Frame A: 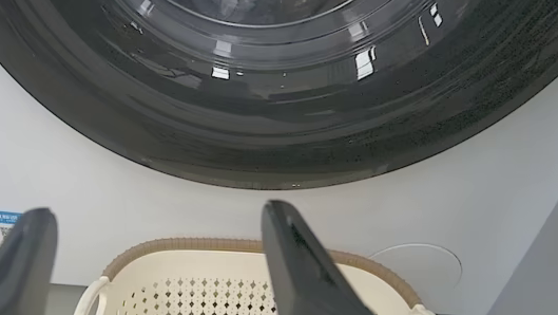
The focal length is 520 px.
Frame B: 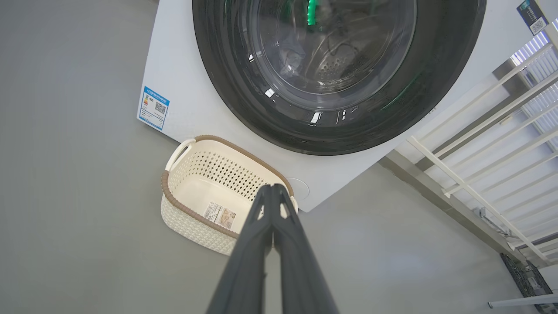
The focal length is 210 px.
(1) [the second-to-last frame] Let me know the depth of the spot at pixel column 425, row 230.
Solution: I'd estimate 0.515 meters.
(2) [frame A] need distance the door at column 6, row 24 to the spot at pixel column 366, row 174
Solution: 0.288 meters
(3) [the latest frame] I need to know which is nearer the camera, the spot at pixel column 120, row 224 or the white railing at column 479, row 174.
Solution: The spot at pixel column 120, row 224 is nearer the lens.
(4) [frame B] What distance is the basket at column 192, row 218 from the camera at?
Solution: It's 0.378 meters away.
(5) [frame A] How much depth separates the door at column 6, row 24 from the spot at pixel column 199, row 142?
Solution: Approximately 0.064 meters.
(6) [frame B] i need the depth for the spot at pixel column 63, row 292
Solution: About 0.304 meters.
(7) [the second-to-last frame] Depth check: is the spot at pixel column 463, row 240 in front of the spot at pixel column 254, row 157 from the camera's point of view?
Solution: Nope
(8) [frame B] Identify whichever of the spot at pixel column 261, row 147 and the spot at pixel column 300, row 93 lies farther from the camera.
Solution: The spot at pixel column 261, row 147 is more distant.
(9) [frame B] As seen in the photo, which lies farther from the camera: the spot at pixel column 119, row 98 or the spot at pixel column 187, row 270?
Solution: The spot at pixel column 119, row 98 is the farther one.
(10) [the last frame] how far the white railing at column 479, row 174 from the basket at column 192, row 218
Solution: That's roughly 1.674 meters.
